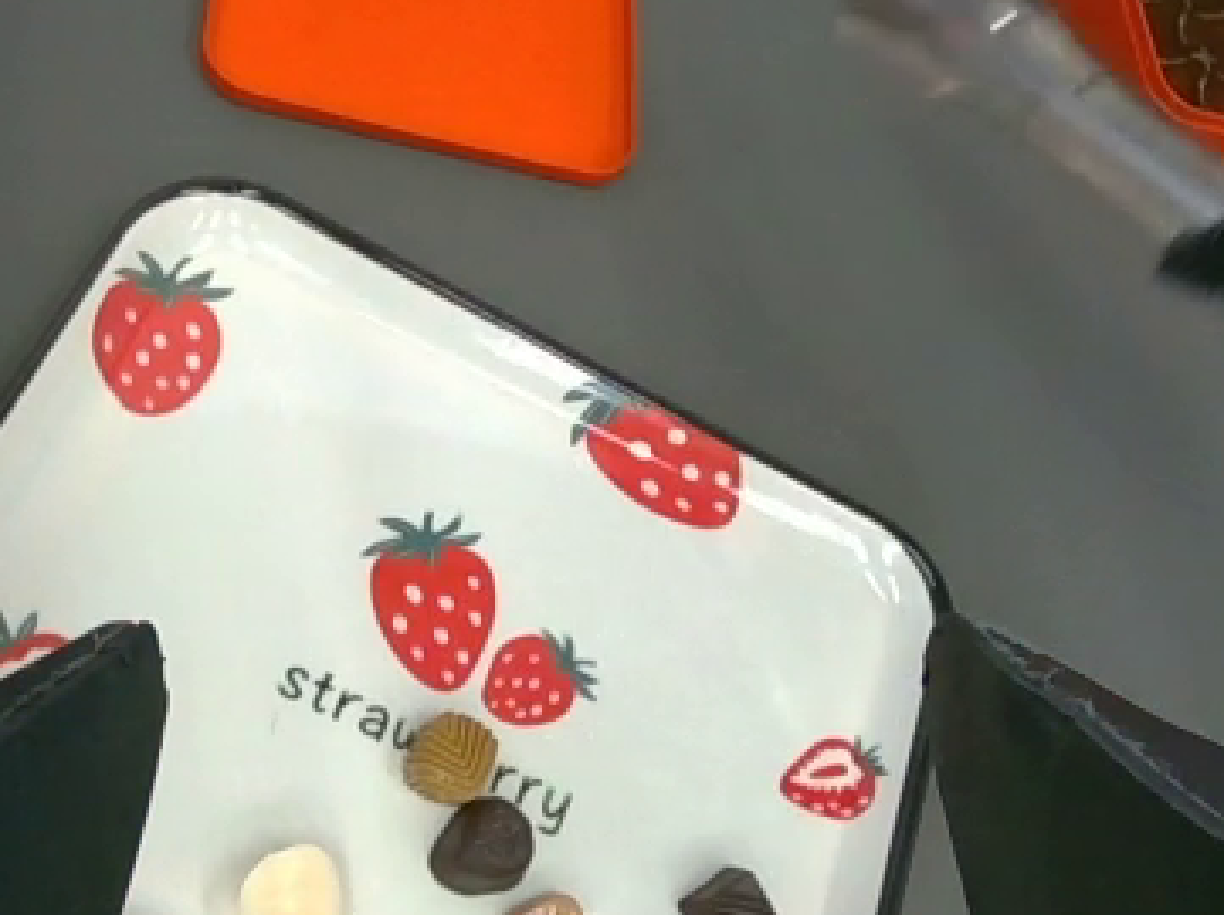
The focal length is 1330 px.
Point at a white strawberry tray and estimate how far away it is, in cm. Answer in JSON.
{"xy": [276, 442], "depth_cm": 46.9}
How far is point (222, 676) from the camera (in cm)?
43.1
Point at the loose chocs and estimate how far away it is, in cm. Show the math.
Location: (483, 845)
Edge pixels: (456, 894), (514, 806)
Size in pixels = √((514 - 456)² + (894 - 806)²) = 105 px
Physical size ≈ 3.3 cm
Depth = focal length · physical size / size in pixels = 1330 · 3.3 / 105 = 41.8 cm
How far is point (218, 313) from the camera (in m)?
0.479
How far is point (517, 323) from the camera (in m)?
0.514
